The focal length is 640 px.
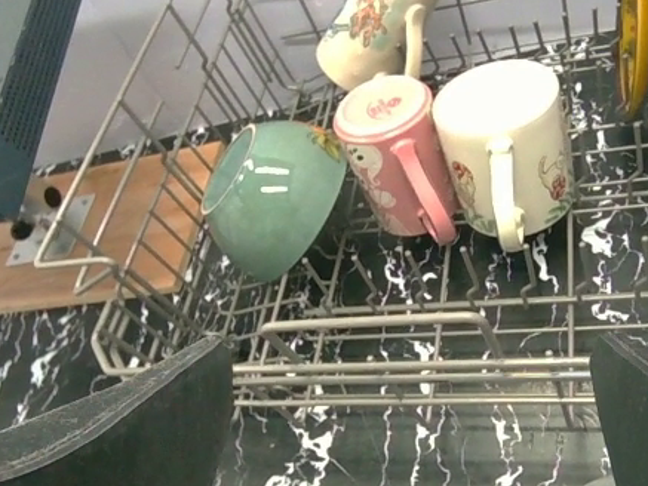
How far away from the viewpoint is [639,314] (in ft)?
1.62

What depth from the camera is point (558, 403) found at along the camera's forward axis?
470 millimetres

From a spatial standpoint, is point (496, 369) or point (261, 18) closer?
point (496, 369)

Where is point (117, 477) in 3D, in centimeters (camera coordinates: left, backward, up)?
(2.9, -9.6, -3.4)

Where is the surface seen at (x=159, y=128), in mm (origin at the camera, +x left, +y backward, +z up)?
(223, -942, 158)

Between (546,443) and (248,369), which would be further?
(546,443)

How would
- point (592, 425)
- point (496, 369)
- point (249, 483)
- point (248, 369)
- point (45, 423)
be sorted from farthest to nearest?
1. point (249, 483)
2. point (592, 425)
3. point (248, 369)
4. point (496, 369)
5. point (45, 423)

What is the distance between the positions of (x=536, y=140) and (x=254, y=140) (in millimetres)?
236

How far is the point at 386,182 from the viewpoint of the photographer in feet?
1.77

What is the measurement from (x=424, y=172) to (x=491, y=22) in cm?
28.8

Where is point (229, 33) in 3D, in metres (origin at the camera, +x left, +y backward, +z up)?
(0.107, -0.786, 0.245)

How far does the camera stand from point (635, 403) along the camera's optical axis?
111 millimetres

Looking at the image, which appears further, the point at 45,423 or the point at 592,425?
the point at 592,425

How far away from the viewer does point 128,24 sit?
0.81 metres

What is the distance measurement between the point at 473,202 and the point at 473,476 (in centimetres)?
21.9

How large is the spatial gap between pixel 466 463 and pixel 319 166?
27.1 cm

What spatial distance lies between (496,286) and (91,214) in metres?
0.54

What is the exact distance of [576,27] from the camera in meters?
0.70

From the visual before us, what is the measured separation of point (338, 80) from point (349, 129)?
0.549 feet

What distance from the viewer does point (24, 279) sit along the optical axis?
843mm

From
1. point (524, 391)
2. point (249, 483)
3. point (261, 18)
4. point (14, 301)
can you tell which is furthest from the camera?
point (14, 301)

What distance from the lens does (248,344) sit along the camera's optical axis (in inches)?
25.40

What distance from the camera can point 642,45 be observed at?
48.3 cm
